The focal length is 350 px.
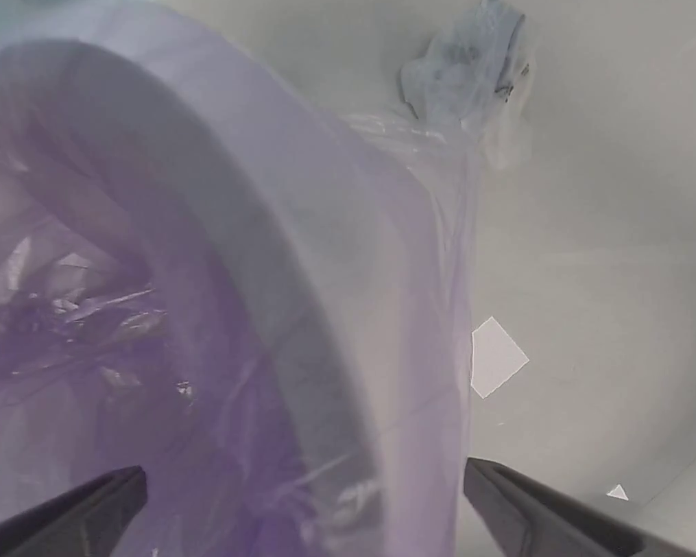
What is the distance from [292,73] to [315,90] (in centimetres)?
2.9

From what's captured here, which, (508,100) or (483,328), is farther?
(483,328)

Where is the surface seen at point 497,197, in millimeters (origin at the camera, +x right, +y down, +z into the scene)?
(117, -64, 267)

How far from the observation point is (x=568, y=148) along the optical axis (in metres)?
0.256

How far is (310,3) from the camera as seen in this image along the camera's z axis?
28.5 centimetres

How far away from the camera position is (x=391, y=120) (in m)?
0.277

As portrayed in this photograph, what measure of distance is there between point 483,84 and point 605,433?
0.286 meters

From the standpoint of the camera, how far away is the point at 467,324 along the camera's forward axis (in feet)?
0.886

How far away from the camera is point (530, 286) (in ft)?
0.854

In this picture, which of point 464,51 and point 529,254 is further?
point 529,254

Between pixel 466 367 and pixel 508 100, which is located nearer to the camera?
pixel 508 100

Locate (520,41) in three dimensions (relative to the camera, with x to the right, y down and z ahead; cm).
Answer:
(10.4, -13.9, 17.9)

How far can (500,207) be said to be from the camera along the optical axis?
0.266 meters

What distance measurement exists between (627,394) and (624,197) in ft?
0.517

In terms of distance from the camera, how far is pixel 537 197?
261 millimetres

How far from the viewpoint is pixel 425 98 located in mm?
249

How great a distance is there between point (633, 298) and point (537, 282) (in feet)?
0.276

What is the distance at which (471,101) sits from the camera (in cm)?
22.0

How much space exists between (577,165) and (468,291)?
0.137m

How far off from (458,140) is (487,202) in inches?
2.11

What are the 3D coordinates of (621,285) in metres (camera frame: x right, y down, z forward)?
(0.216, 0.003, 0.244)
